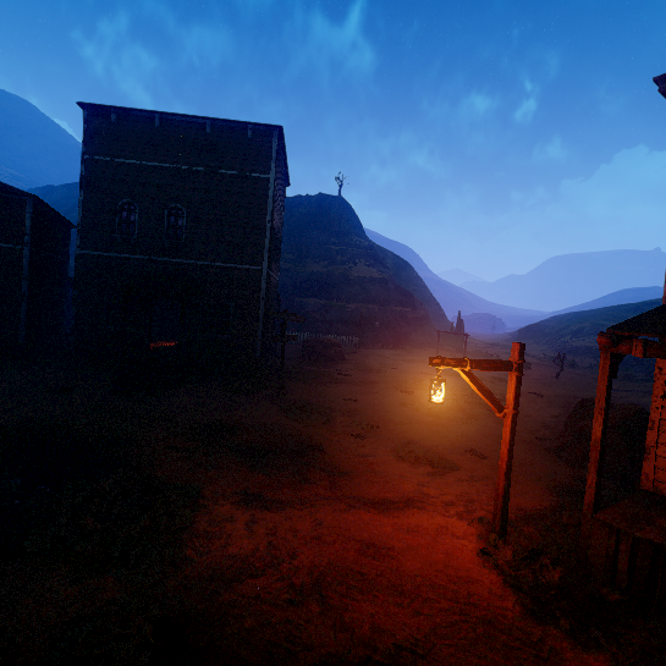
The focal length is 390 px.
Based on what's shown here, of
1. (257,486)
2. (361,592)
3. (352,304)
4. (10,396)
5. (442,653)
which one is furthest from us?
(352,304)

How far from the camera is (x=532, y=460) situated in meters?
10.9

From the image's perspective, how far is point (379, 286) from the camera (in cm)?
4113

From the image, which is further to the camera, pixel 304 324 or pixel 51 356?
pixel 304 324

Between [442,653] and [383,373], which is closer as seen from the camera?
[442,653]

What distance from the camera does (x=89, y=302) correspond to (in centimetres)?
1673

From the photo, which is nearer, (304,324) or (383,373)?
(383,373)

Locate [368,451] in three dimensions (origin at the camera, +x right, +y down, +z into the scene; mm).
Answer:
(936, 3103, 10405)

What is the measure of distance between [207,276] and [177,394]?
17.9ft

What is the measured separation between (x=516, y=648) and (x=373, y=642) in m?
1.66

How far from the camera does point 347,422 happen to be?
12.6 metres

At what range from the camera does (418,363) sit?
27.7 metres

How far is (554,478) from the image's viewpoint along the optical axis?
9721 mm

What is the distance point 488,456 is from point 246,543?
7305 mm

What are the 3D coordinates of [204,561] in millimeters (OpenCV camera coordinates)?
(-1803, 3205, 5605)

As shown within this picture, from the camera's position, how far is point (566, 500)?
25.5 ft

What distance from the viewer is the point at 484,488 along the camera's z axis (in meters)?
8.80

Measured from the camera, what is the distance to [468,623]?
4.96 metres

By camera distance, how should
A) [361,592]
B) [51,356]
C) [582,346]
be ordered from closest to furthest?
1. [361,592]
2. [51,356]
3. [582,346]

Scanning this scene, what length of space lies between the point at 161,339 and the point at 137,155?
9.53 meters

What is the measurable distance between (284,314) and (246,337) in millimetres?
1966

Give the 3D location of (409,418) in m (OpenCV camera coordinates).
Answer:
(2.71, 2.99, 13.88)

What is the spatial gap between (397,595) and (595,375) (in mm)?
31130
